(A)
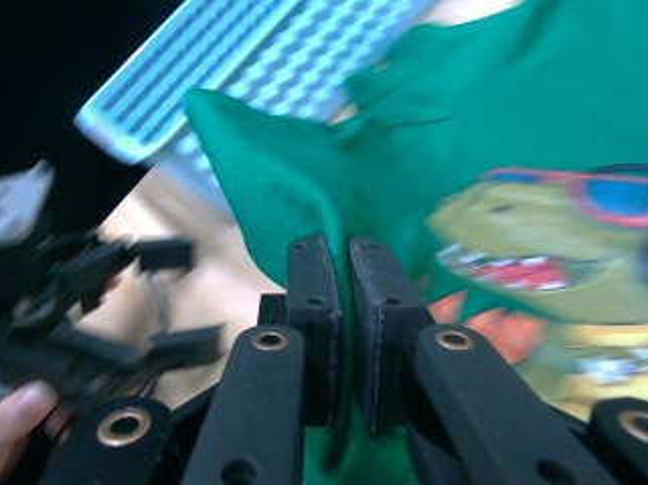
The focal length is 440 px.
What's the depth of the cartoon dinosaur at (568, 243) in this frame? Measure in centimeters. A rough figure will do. 18
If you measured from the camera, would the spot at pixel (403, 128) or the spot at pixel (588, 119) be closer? spot at pixel (588, 119)
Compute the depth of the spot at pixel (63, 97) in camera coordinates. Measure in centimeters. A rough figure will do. 52
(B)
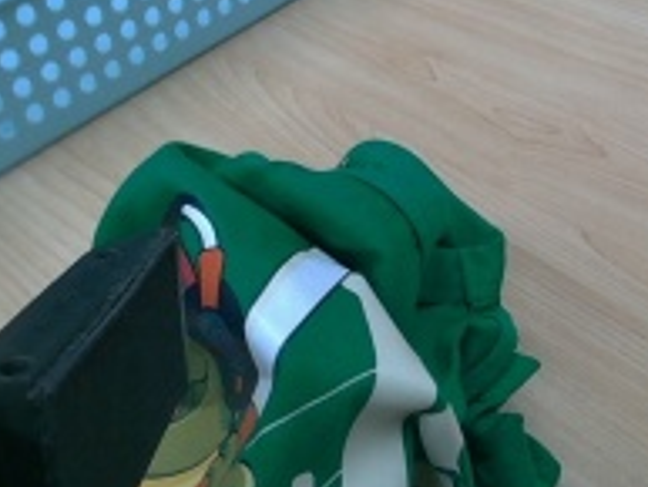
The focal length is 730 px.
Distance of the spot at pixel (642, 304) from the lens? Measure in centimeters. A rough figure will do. 27
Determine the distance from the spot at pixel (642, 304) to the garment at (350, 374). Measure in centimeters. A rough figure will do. 17
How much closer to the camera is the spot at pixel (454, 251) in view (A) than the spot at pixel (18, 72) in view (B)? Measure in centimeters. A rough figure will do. 13
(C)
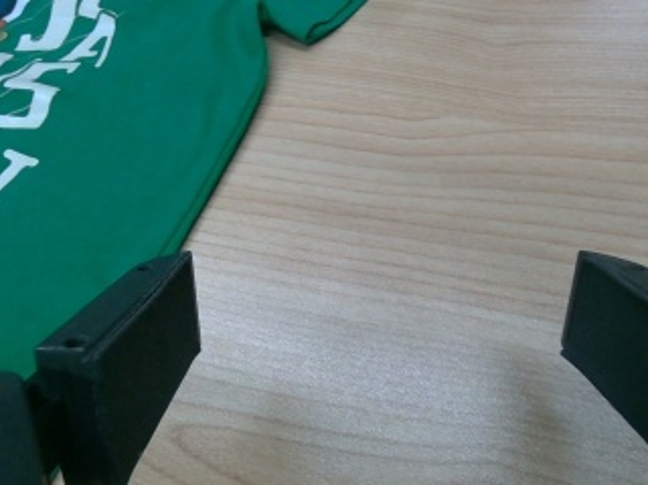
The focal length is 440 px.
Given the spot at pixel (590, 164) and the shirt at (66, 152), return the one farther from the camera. shirt at (66, 152)
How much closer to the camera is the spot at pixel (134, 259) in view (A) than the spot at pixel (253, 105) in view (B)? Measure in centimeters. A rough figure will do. 10
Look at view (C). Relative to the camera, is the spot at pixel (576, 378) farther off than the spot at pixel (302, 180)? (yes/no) no
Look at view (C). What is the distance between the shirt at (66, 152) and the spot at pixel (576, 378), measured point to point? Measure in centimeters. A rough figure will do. 20
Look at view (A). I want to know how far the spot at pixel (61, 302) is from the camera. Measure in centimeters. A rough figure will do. 22
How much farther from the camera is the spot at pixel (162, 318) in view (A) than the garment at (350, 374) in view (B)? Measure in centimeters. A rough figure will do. 14
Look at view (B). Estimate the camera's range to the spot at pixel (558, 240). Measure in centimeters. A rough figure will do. 30
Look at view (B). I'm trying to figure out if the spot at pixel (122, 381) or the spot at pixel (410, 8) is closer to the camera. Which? spot at pixel (122, 381)
